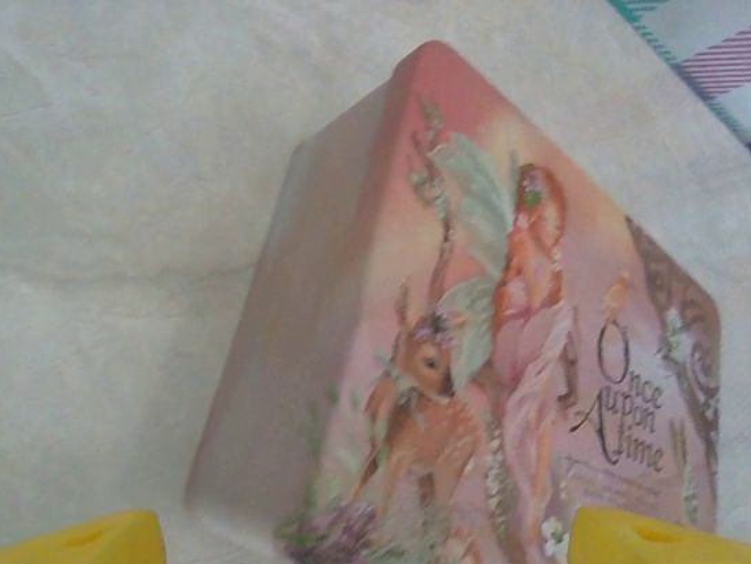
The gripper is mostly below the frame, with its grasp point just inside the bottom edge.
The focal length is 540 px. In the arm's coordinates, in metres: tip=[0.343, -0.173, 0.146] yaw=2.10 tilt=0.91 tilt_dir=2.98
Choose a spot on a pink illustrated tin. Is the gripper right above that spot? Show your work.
Pink illustrated tin: at (471, 357)
Spot straight below the gripper: (136, 490)
Offset right in the picture: about 0.073 m
Offset up in the picture: about 0.042 m
Picture right, in the arm's axes = (cos(yaw), sin(yaw)) = (cos(2.10), sin(2.10)) = (-0.505, 0.863)
Picture up, in the arm's axes = (-sin(yaw), cos(yaw)) = (-0.863, -0.505)
Move = offset right * picture right + offset up * picture up = 0.073 * (-0.505, 0.863) + 0.042 * (-0.863, -0.505) = (-0.073, 0.042) m
Target = tip + move = (0.343, -0.173) + (-0.073, 0.042) = (0.270, -0.131) m
Length of the move = sqrt((-0.073)^2 + 0.042^2) = 0.084 m
Lined up (within 0.02 m)? 0.084 >= 0.02, so no
